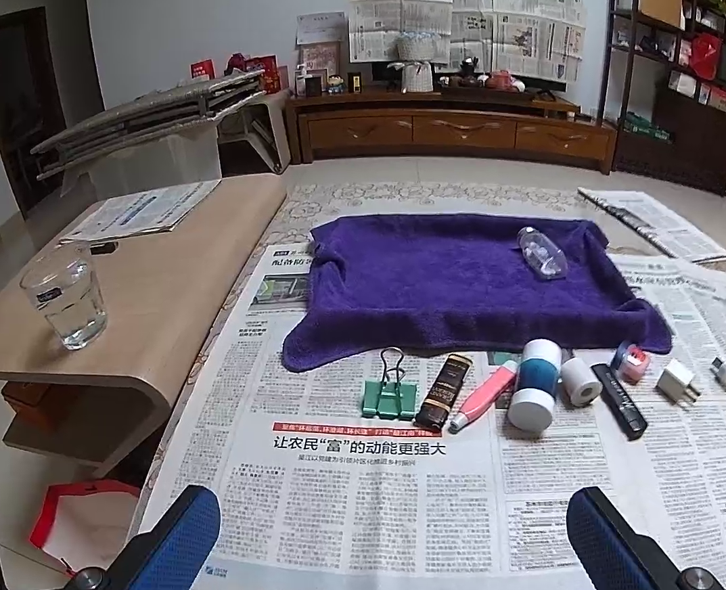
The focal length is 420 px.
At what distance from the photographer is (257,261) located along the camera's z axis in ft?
1.797

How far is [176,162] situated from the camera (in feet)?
4.671

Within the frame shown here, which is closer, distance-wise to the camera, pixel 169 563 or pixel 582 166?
pixel 169 563

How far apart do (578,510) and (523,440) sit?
22.2 cm

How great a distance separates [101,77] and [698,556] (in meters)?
3.589

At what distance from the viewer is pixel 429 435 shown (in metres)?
0.304

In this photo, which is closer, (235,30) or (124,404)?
(124,404)

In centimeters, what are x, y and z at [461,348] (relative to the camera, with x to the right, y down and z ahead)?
(9.2, 4.9, 37.9)

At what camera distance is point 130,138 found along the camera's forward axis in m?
1.301

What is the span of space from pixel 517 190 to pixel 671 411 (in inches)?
20.10

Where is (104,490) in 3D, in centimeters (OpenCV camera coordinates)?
(-38.6, 26.2, 47.2)

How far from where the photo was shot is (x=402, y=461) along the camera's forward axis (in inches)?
11.32

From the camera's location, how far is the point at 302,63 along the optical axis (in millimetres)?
2314

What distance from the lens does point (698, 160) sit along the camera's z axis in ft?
6.577

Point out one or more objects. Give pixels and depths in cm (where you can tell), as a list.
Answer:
- purple towel (468,281): 46.2 cm
- low wooden side table (184,281): 44.4 cm
- clear bottle (542,254)

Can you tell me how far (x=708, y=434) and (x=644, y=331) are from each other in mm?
127

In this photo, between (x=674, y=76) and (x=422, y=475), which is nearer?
(x=422, y=475)

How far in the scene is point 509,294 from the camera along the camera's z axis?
1.440ft
